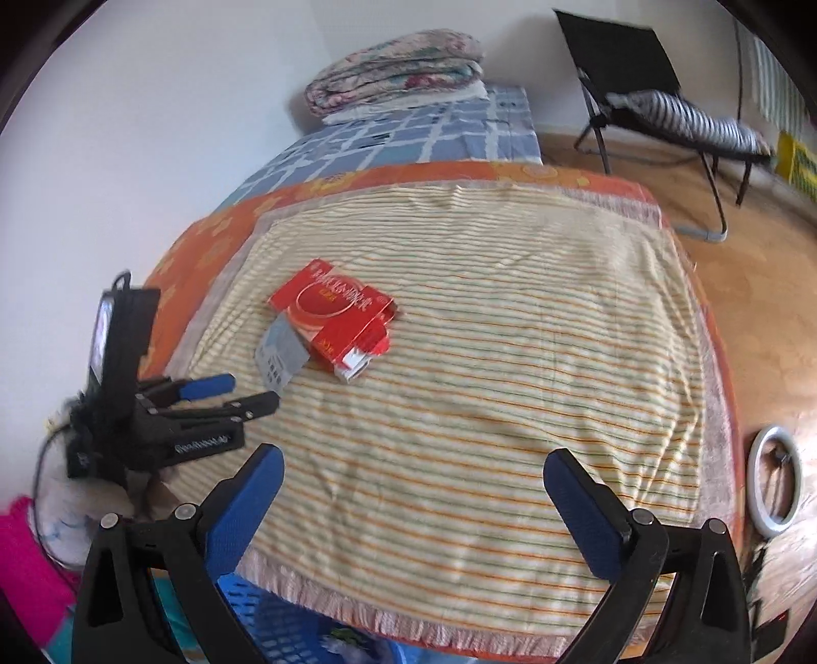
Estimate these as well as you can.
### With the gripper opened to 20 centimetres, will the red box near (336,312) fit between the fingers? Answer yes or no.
Yes

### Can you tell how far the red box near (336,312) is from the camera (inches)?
From the viewpoint of this photo, the red box near (336,312) is 11.1 inches away.

